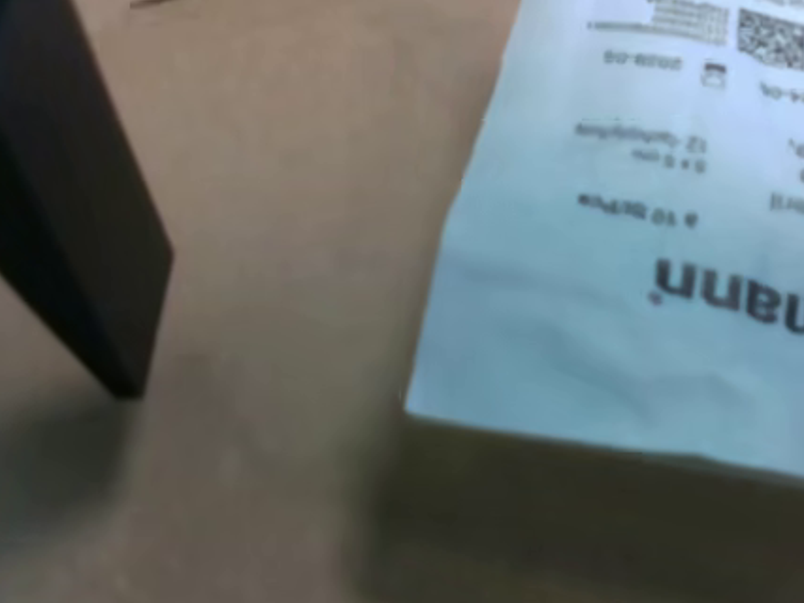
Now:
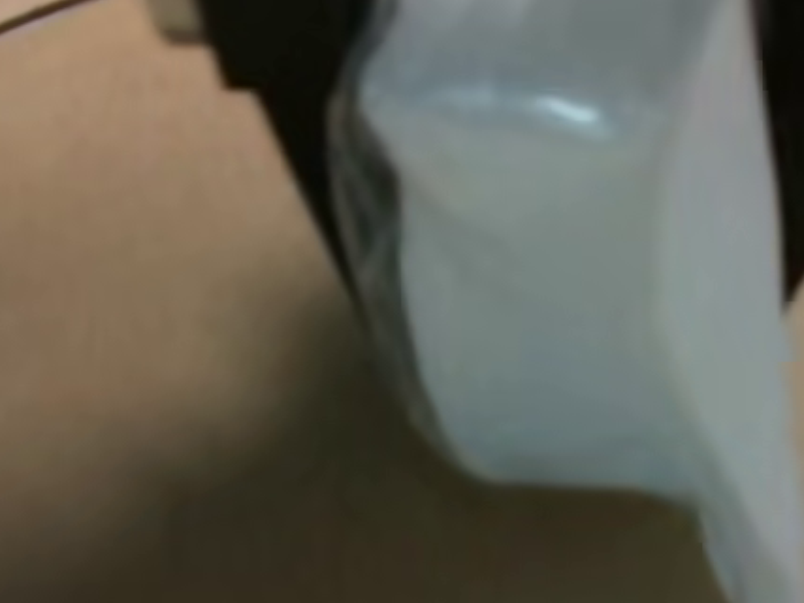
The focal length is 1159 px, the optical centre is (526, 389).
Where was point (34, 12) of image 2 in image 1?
out of view
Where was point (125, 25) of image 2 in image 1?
out of view
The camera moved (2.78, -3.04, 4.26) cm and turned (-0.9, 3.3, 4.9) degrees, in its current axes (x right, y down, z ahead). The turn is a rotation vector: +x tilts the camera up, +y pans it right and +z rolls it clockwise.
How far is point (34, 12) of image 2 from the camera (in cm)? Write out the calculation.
In image 1: out of view, so can't triangulate
Depth ≈ 14.3 cm
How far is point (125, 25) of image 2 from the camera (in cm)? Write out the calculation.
In image 1: out of view, so can't triangulate
Depth ≈ 14.4 cm
